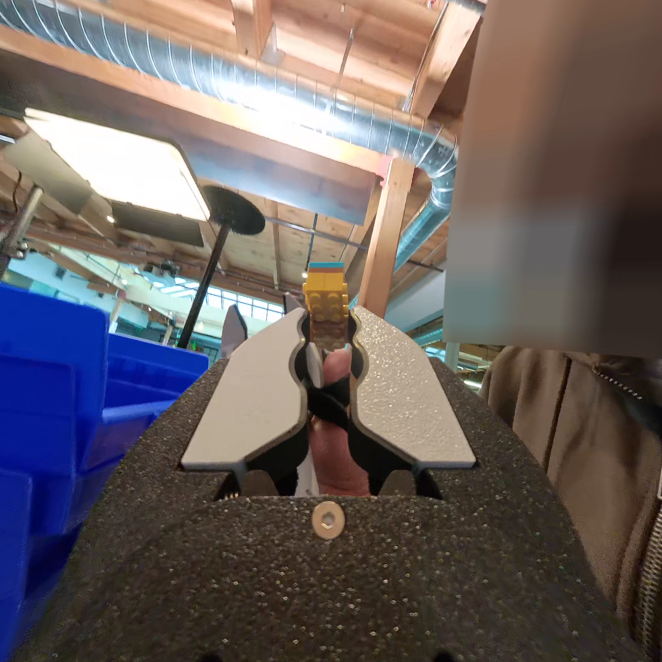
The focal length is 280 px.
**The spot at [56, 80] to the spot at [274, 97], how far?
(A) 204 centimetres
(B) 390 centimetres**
(A) 204 centimetres

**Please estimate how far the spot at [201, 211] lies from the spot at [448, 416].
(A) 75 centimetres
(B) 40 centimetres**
(A) 75 centimetres

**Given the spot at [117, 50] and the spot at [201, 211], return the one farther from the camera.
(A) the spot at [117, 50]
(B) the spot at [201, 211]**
(A) the spot at [117, 50]

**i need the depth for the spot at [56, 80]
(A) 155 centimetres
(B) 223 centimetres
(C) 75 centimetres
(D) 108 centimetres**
(B) 223 centimetres

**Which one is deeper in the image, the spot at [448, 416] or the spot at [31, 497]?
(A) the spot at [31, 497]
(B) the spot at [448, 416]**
(A) the spot at [31, 497]

